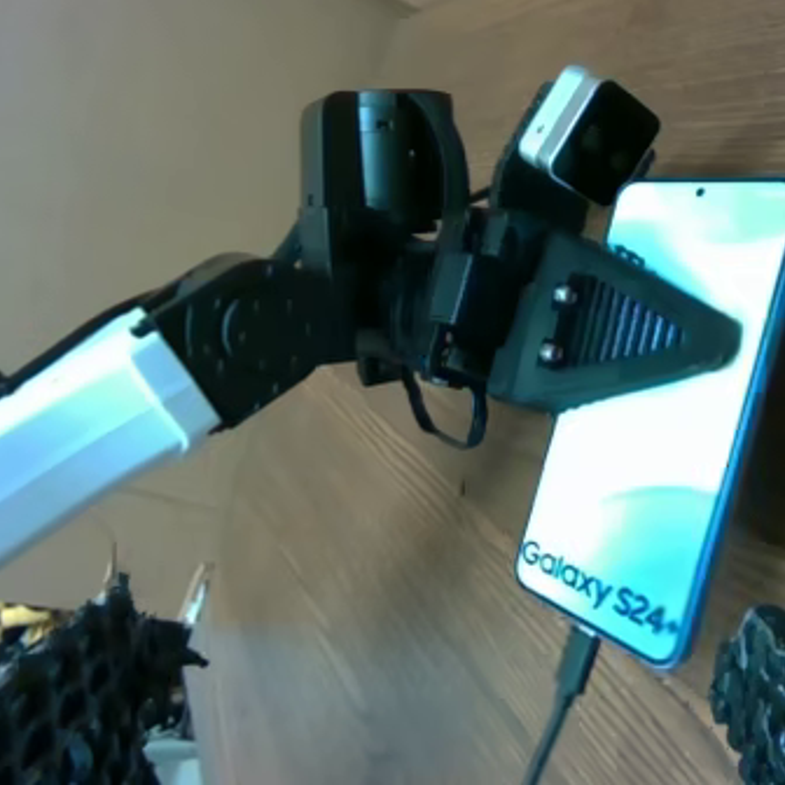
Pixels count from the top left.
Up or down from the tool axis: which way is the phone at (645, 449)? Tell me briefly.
Move the gripper down.
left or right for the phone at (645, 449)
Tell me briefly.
Right.
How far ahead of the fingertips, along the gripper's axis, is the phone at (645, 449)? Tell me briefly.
Roughly 5.7 in ahead of the tips.
